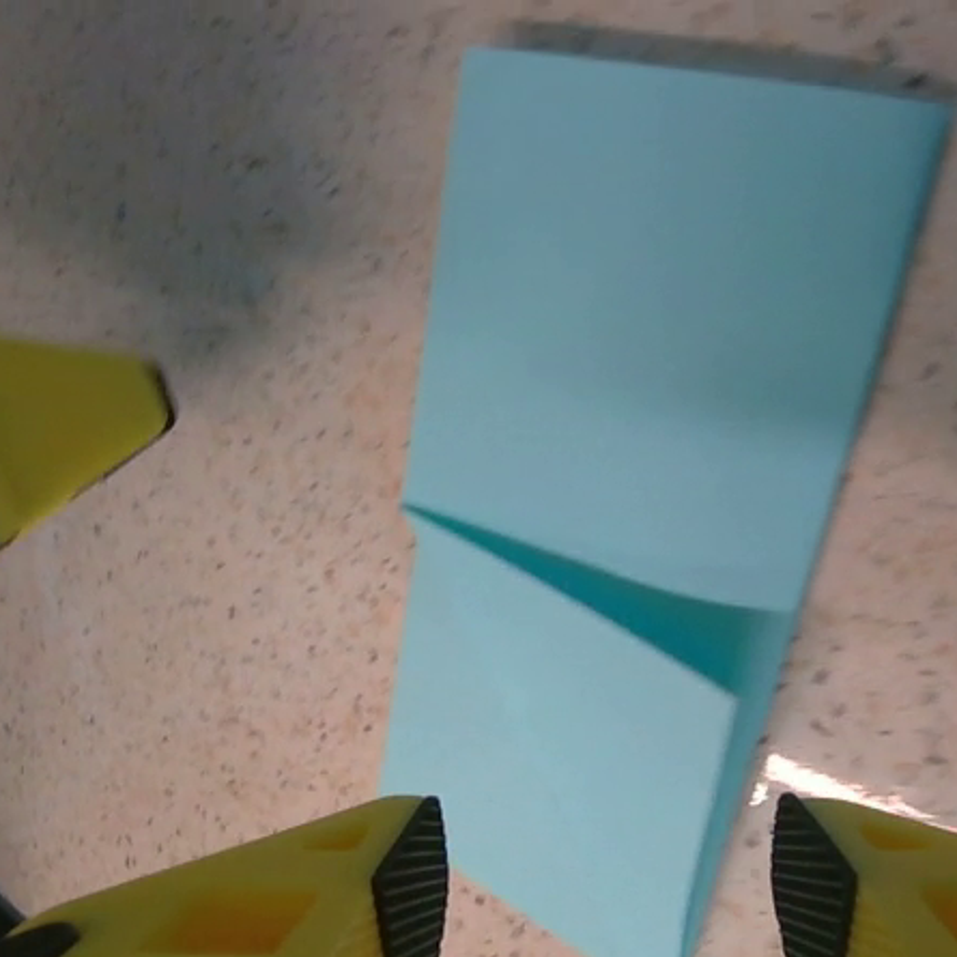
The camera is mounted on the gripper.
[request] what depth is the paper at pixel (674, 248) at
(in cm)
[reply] 16.2
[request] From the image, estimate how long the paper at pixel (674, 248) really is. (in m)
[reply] 0.190
